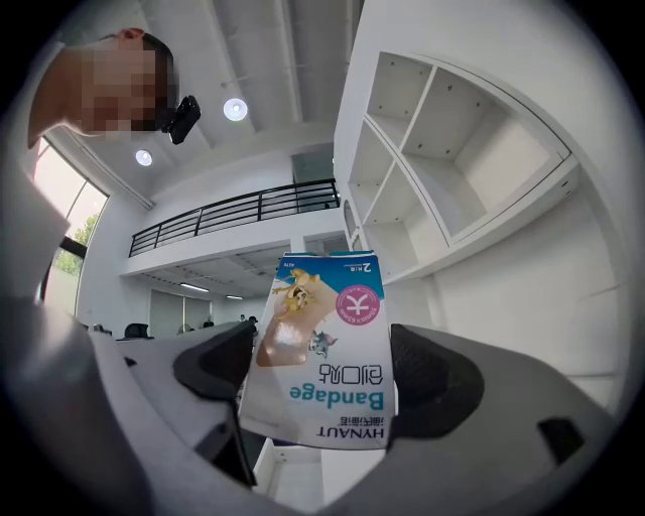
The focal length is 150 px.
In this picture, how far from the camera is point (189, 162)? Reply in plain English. In camera coordinates, point (189, 162) has a depth of 337cm.
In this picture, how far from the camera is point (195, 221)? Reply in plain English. In camera coordinates, point (195, 221) has a depth of 282cm.
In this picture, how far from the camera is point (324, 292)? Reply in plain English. In camera coordinates, point (324, 292) has a depth of 10cm.
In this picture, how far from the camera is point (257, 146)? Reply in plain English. In camera coordinates, point (257, 146) has a depth of 333cm.
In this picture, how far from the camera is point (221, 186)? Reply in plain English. In camera coordinates, point (221, 186) has a depth of 322cm.
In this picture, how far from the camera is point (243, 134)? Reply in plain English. In camera coordinates, point (243, 134) has a depth of 343cm.
